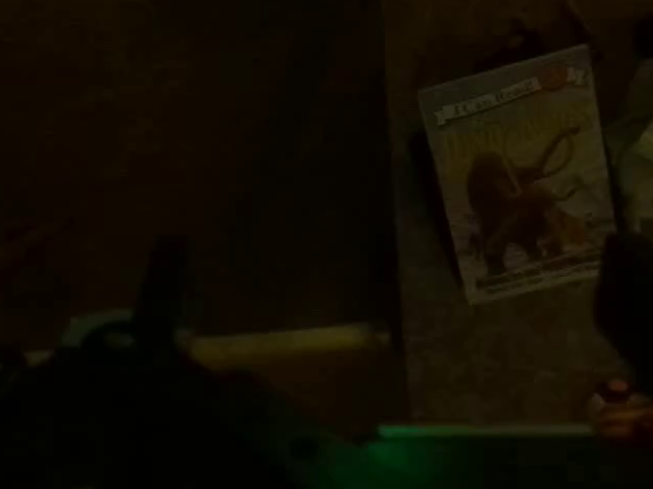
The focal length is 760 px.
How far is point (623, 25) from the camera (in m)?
0.706
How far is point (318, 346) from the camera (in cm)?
156.1
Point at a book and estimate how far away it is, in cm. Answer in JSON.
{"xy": [512, 124], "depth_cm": 69.4}
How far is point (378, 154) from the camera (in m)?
1.334
